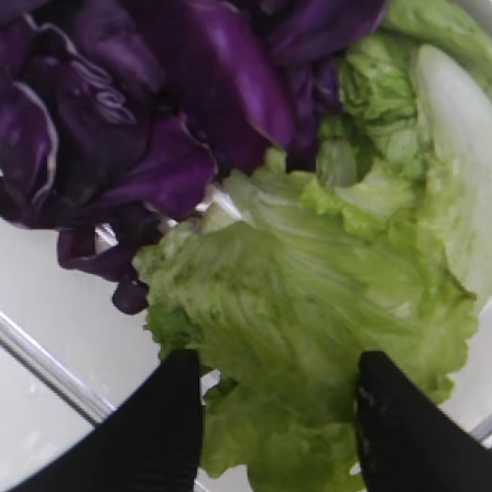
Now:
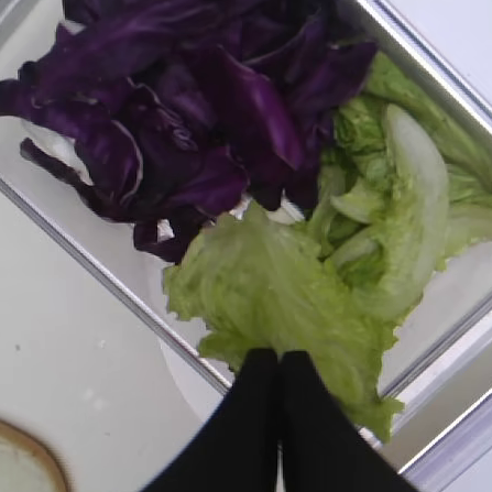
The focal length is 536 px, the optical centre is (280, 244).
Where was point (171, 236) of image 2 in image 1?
[113, 244]
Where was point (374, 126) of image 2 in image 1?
[400, 80]
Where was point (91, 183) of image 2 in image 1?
[1, 173]
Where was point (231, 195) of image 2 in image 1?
[192, 187]
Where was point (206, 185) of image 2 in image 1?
[157, 174]
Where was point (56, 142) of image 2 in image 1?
out of view
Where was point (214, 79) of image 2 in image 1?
[155, 14]
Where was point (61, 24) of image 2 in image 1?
out of view
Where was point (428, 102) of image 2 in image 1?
[484, 41]
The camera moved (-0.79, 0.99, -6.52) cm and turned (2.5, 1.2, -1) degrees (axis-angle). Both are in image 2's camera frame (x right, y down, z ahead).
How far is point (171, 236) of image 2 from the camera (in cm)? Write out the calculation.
In image 1: (113, 244)
Lens distortion: small
Corrected for the turn = (113, 244) rotated by (-2.5, -1.2, 1) degrees = (100, 264)
Parallax in x = 100 - 171 = -71 px
Pixels from centre = 100 - 280 = -180 px
Depth = (focal length * move right - pixels from centre * move ahead) / parallax = (536 * (-0.79) - (-180) * (-6.52)) / (-71) = (-423.44 - 1173.6) / (-71) = -1597.04 / (-71) = 22.5 cm
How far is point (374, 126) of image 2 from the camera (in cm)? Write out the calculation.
In image 1: (400, 80)
Lens distortion: small
Corrected for the turn = (400, 80) rotated by (-2.5, -1.2, 1) degrees = (389, 108)
Parallax in y = 108 - 126 = -18 px
Pixels from centre = 108 - 244 = -136 px
Depth = (focal length * move down - pixels from centre * move ahead) / parallax = (536 * 0.99 - (-136) * (-6.52)) / (-18) = (530.64 - 886.72) / (-18) = -356.08 / (-18) = 19.8 cm
